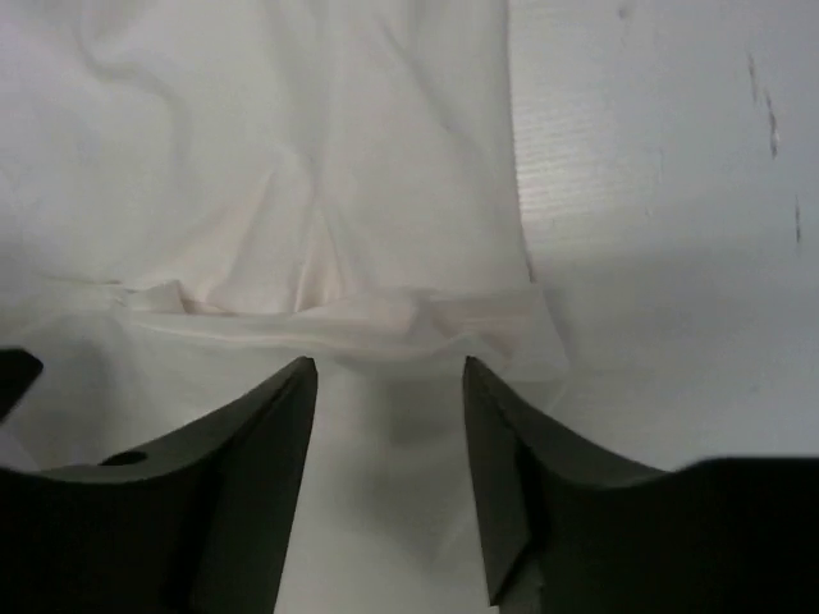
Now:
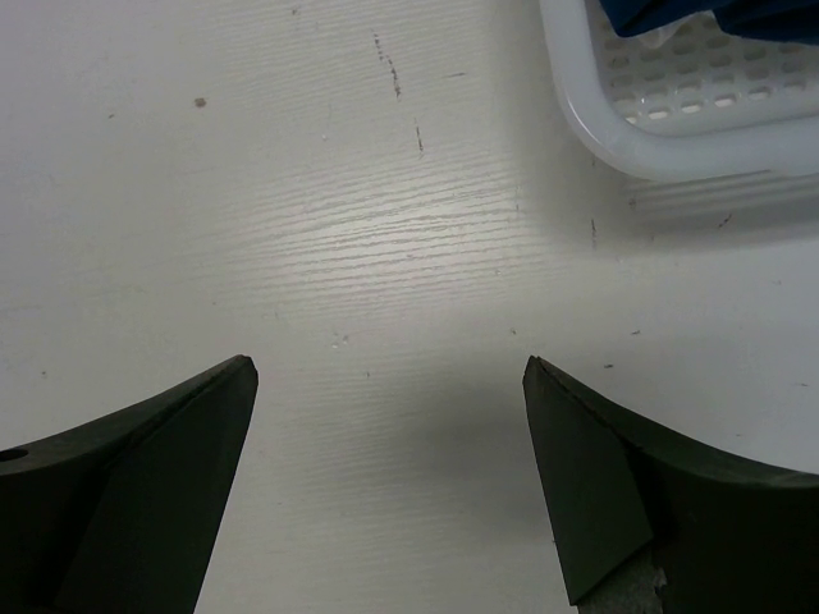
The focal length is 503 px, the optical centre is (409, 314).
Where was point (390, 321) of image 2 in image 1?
hidden
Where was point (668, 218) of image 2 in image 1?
out of view
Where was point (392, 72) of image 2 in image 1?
[774, 121]
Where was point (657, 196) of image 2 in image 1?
out of view
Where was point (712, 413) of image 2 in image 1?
out of view
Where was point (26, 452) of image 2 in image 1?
on the gripper
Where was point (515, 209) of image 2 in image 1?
out of view
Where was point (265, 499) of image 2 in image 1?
out of view
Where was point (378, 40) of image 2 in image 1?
[758, 69]
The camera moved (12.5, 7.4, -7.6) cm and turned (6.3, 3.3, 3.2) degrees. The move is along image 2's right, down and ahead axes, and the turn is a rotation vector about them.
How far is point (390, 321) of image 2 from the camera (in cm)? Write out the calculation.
Match in image 1: hidden, so can't triangulate
Estimated depth ≈ 27.1 cm
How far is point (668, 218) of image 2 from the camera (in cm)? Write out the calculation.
Match in image 1: out of view, so can't triangulate
Estimated depth ≈ 25.2 cm
